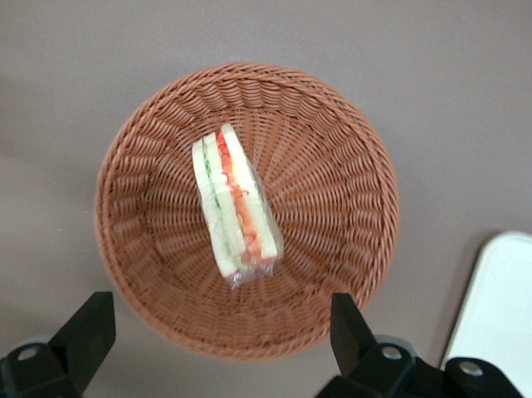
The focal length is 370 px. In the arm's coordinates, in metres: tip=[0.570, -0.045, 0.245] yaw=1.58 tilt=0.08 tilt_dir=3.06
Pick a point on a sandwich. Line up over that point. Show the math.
Sandwich: at (234, 204)
Going straight down, the gripper lands at: (235, 234)
Gap right in the picture ≈ -0.001 m
Gap up in the picture ≈ 0.020 m
Picture right, in the arm's axes = (cos(yaw), sin(yaw)) = (cos(1.58), sin(1.58)) = (-0.009, 1.000)
Picture up, in the arm's axes = (-sin(yaw), cos(yaw)) = (-1.000, -0.009)
Move = gap right * picture right + gap up * picture up = -0.001 * (-0.009, 1.000) + 0.020 * (-1.000, -0.009) = (-0.020, -0.001) m
New position = tip + move = (0.570, -0.045) + (-0.020, -0.001) = (0.550, -0.046) m
Distance to move = sqrt((-0.020)^2 + (-0.001)^2) = 0.02002 m
Lined up to begin with (within 0.02 m)? 0.02002 >= 0.02, so no
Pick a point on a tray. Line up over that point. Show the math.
Tray: at (512, 318)
Going straight down, the gripper lands at: (235, 234)
Gap right in the picture ≈ 0.313 m
Gap up in the picture ≈ -0.133 m
Picture right, in the arm's axes = (cos(yaw), sin(yaw)) = (cos(1.58), sin(1.58)) = (-0.009, 1.000)
Picture up, in the arm's axes = (-sin(yaw), cos(yaw)) = (-1.000, -0.009)
Move = gap right * picture right + gap up * picture up = 0.313 * (-0.009, 1.000) + (-0.133) * (-1.000, -0.009) = (0.130, 0.314) m
New position = tip + move = (0.570, -0.045) + (0.130, 0.314) = (0.700, 0.269) m
Distance to move = sqrt(0.130^2 + 0.314^2) = 0.340 m
Lined up to begin with (within 0.02 m)? 0.340 >= 0.02, so no
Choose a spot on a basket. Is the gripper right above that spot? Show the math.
Basket: at (364, 233)
Going straight down, the gripper lands at: (235, 234)
Gap right in the picture ≈ 0.129 m
Gap up in the picture ≈ -0.021 m
Picture right, in the arm's axes = (cos(yaw), sin(yaw)) = (cos(1.58), sin(1.58)) = (-0.009, 1.000)
Picture up, in the arm's axes = (-sin(yaw), cos(yaw)) = (-1.000, -0.009)
Move = gap right * picture right + gap up * picture up = 0.129 * (-0.009, 1.000) + (-0.021) * (-1.000, -0.009) = (0.020, 0.129) m
New position = tip + move = (0.570, -0.045) + (0.020, 0.129) = (0.590, 0.084) m
Distance to move = sqrt(0.020^2 + 0.129^2) = 0.131 m
Lined up (within 0.02 m)? 0.131 >= 0.02, so no
